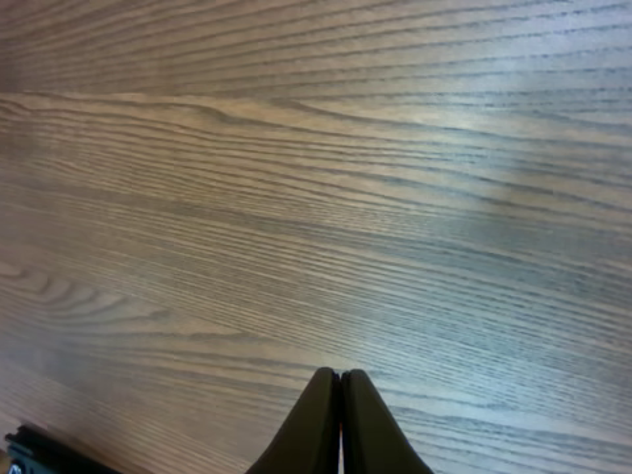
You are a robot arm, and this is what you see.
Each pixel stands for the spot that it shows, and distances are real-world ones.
Going straight from the spot at pixel (x=224, y=324) to the spot at pixel (x=213, y=44) covers 193 mm.
Going straight from the spot at pixel (x=591, y=145) to the spot at pixel (x=474, y=211) covers 61 mm.
Going straight from the spot at pixel (x=316, y=410) to the spot at pixel (x=102, y=62) covers 322 mm.
Along the camera's viewing axis, the spot at pixel (x=316, y=410) is 72 mm out.
Between the spot at pixel (x=474, y=211) and the spot at pixel (x=591, y=145), the one more in the foreground is the spot at pixel (x=591, y=145).
Relative to the camera, the spot at pixel (x=86, y=34) sits at a depth of 310 mm.
